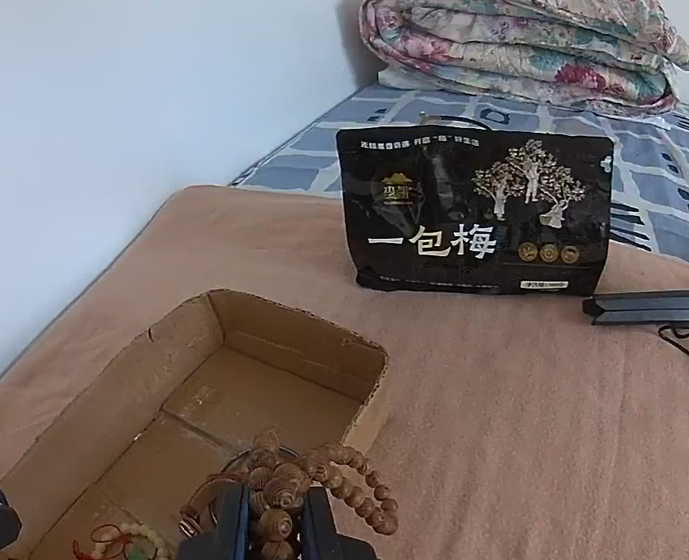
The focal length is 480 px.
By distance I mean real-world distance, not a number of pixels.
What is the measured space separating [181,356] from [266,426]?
0.094m

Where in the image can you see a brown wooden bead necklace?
(341, 478)

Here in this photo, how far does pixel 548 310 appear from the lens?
0.406 meters

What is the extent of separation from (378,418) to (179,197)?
45.0 centimetres

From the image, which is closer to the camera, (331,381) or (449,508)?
(449,508)

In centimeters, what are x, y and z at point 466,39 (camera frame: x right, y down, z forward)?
(28.6, -54.3, 94.5)

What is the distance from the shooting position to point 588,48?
84.0 cm

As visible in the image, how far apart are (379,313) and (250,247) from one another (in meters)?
0.185

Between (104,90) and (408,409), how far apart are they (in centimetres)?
49.7

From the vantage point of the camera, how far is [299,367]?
355 millimetres

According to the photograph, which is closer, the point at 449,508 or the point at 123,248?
the point at 449,508

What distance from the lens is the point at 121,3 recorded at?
0.486m

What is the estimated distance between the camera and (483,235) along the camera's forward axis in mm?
406

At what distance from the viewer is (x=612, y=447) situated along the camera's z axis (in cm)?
28.7

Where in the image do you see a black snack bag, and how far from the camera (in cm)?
[475, 212], 39.9 cm

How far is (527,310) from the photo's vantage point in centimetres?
40.8

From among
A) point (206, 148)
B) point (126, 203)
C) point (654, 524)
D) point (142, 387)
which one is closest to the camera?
point (654, 524)

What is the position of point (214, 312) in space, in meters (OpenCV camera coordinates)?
(-0.105, 0.026, 0.377)

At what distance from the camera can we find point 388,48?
99.9 centimetres
